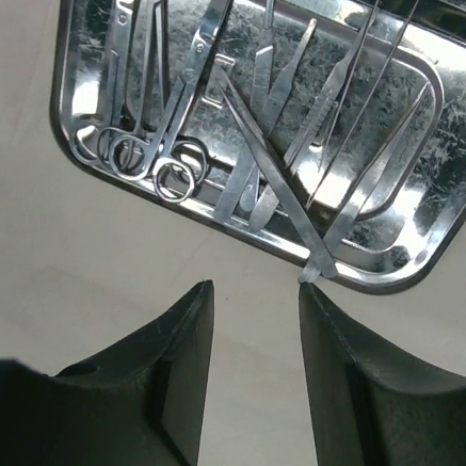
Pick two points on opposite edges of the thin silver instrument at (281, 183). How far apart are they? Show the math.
Physical size ≈ 13.7 cm
Edges: (219, 74), (334, 276)
Size in pixels = √((334 - 219)² + (276 - 74)²) = 232 px
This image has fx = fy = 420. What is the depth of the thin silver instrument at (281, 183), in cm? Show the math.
Distance from the camera = focal length × physical size / size in pixels = 420 × 13.7 / 232 = 24.8 cm
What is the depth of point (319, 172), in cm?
23.9
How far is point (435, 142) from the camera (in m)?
0.218
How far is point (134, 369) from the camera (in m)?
0.069
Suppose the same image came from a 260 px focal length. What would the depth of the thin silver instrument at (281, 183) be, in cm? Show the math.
Distance from the camera = focal length × physical size / size in pixels = 260 × 13.7 / 232 = 15.4 cm
